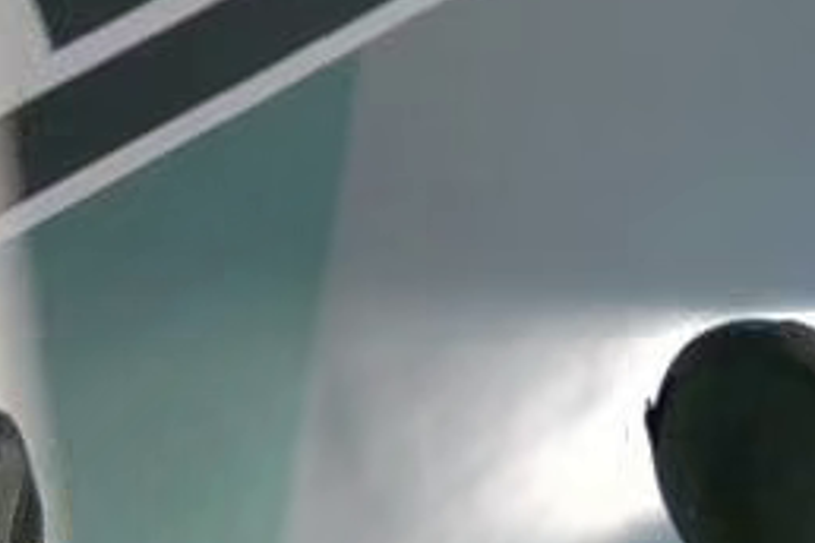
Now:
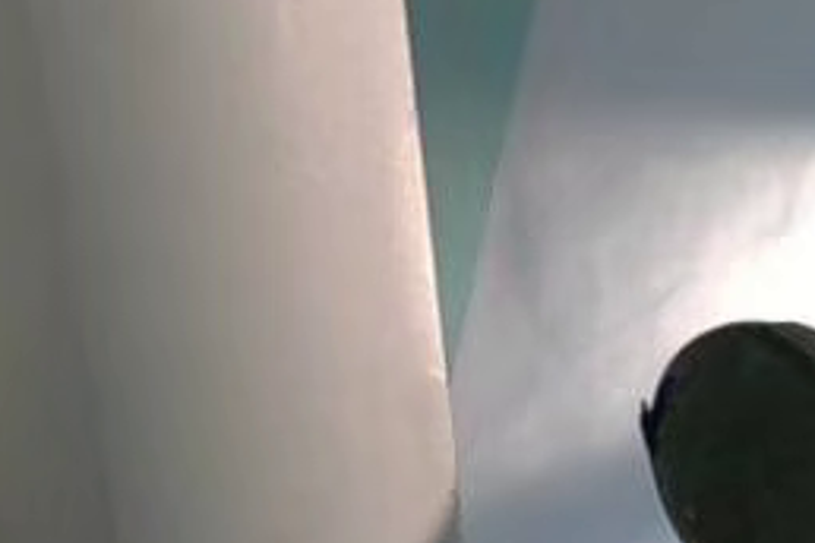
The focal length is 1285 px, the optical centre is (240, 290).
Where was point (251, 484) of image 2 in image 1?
out of view
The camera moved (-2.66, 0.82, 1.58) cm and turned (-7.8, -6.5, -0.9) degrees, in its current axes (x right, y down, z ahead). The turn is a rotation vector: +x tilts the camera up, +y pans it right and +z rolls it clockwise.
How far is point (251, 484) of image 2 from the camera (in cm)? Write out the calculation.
Same point in image 1: out of view, so can't triangulate
Estimated depth ≈ 7.2 cm
